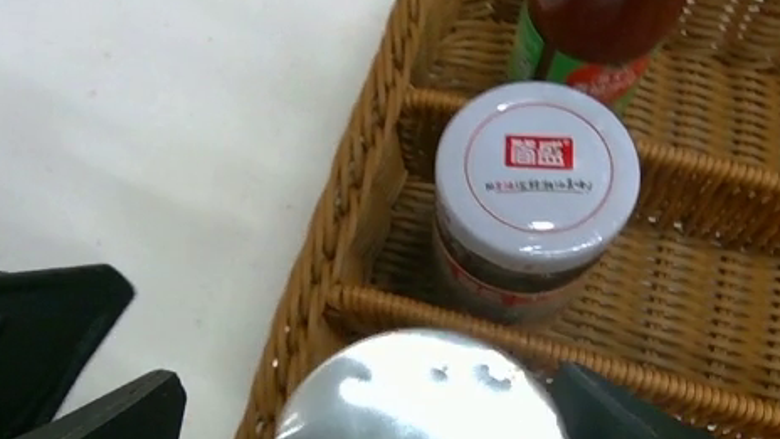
(1) How far left or right should I steer the arm to line up with the jar at [537, 174]? Report lengths in inches. A rough figure will do. Digits only. Count right as positive.
Solution: 2
(2) How far left or right should I steer the arm to line up with the tray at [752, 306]? Report lengths in inches. A rough figure will do. Digits only. Count right as positive.
Solution: 6
(3) how far ahead along the gripper direction is the jar at [537, 174]
Report lengths in inches. A rough figure will do. Digits only.
Solution: 3
(4) Would the gripper still be short of the tray after advancing 2 in in the direction it points? Reply YES or NO.
Solution: YES
